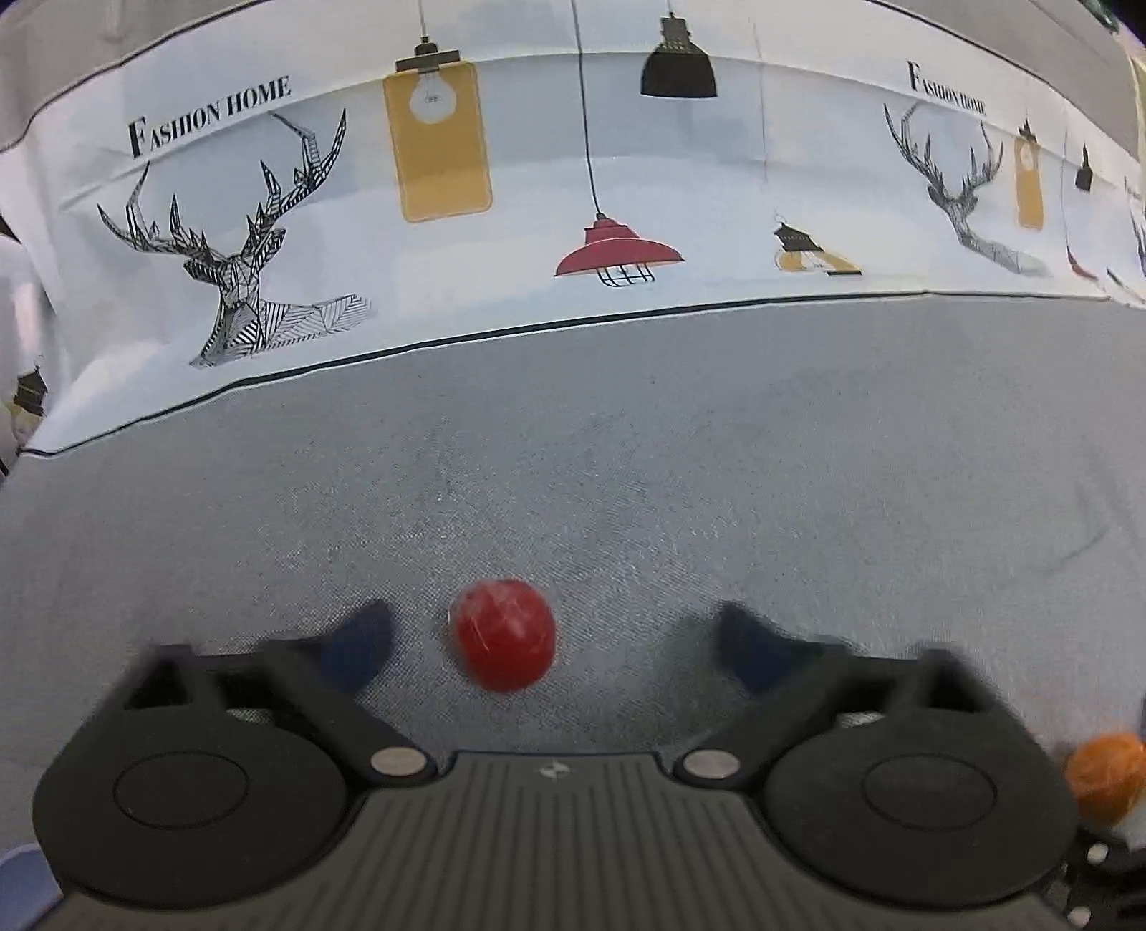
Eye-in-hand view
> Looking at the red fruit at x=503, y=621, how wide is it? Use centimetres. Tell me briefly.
Looks like 2.8 centimeters.
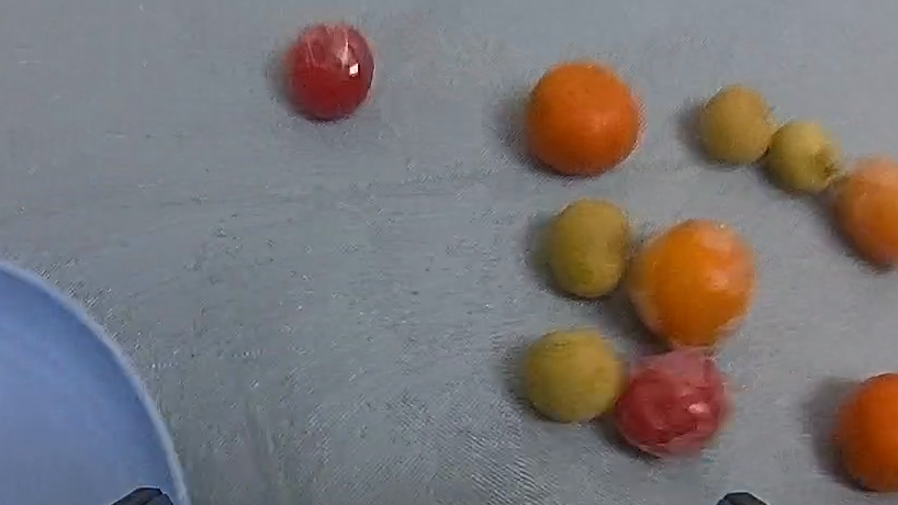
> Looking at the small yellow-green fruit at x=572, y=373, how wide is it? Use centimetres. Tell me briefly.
Looks like 2.8 centimeters.
